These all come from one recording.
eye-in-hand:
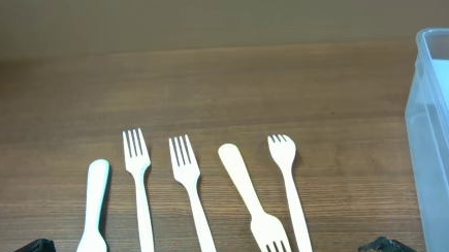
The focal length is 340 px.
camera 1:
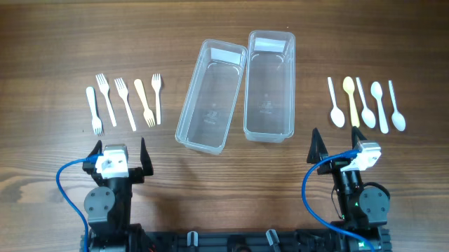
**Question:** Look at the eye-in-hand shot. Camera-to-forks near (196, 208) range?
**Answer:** roughly 311 millimeters

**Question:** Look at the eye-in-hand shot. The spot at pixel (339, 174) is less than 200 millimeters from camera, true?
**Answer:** no

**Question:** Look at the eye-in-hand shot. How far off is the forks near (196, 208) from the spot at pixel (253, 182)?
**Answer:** roughly 63 millimeters

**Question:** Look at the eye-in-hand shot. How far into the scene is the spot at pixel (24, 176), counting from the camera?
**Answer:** roughly 367 millimeters

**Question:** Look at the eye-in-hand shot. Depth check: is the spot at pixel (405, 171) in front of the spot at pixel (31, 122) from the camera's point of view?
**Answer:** yes

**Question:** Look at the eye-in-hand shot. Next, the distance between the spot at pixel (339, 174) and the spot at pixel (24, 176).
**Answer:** roughly 341 millimeters

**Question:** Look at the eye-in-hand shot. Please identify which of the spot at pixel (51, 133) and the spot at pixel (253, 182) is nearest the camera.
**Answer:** the spot at pixel (253, 182)

